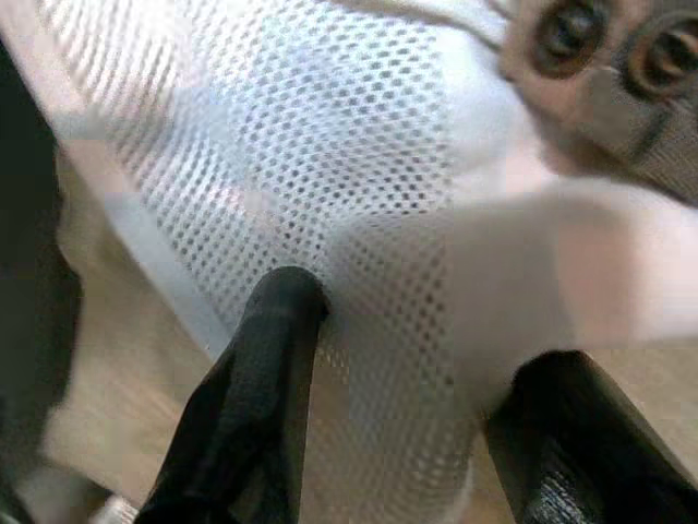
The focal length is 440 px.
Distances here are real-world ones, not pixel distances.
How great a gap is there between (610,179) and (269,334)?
2.27 inches

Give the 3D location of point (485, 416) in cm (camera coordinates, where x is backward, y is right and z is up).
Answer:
(-6.9, 2.1, -2.5)

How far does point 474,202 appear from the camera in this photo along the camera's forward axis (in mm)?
75

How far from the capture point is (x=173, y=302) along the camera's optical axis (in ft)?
0.347

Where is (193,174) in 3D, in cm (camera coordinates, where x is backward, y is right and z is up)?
(-9.8, -3.5, 1.8)

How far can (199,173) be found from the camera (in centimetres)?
9.8

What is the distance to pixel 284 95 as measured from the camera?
0.087 meters

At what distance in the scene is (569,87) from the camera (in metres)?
0.065

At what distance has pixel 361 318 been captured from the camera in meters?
0.087

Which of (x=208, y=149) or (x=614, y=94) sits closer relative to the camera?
(x=614, y=94)

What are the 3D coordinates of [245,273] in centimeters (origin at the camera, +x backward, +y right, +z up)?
(-10.1, -2.4, -0.4)

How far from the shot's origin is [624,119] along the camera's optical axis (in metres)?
0.062

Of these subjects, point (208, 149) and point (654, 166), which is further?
point (208, 149)

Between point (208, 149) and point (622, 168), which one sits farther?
point (208, 149)

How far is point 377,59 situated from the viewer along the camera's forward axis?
0.077 m

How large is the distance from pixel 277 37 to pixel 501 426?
78 millimetres

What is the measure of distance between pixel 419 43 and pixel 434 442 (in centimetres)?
6.8

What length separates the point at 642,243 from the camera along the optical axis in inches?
2.54

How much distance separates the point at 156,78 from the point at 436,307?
2.90 inches

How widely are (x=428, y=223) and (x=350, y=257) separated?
18mm

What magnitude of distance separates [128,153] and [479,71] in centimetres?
7.6
